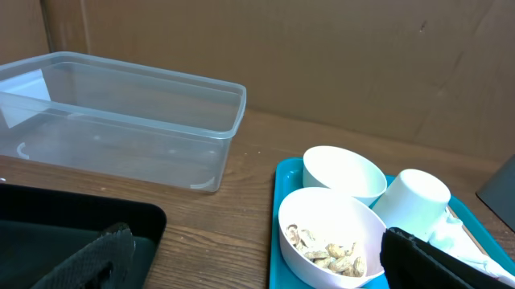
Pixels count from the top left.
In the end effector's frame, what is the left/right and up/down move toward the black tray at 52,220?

20.5 cm to the left, then 10.9 cm down.

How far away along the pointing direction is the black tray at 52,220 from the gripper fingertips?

12.8 cm.

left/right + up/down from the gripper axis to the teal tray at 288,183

4.6 cm to the right, then 15.4 cm down.

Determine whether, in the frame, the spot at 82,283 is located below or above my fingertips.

Below.

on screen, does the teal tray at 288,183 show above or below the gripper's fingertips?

Above.

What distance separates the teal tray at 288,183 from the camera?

39.6 cm.

